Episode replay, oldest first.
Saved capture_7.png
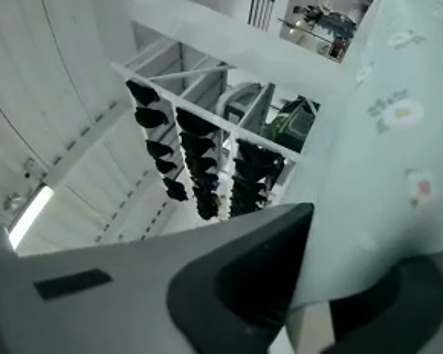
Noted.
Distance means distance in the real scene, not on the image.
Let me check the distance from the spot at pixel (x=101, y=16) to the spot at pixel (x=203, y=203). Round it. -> Somewhere around 2.1 m.
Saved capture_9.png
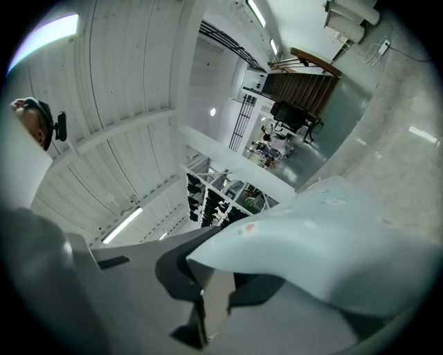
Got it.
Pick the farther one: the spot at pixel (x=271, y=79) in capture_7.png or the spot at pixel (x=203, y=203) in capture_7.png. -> Probably the spot at pixel (x=203, y=203) in capture_7.png.
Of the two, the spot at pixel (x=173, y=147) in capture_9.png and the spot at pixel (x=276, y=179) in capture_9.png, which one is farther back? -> The spot at pixel (x=173, y=147) in capture_9.png is the more distant one.
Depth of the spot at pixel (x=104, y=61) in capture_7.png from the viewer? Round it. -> Estimated at 2.5 m.
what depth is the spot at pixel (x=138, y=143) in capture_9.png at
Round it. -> Depth: 1.6 m.
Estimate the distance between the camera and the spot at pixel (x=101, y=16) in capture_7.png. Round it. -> The depth is 1.9 m.
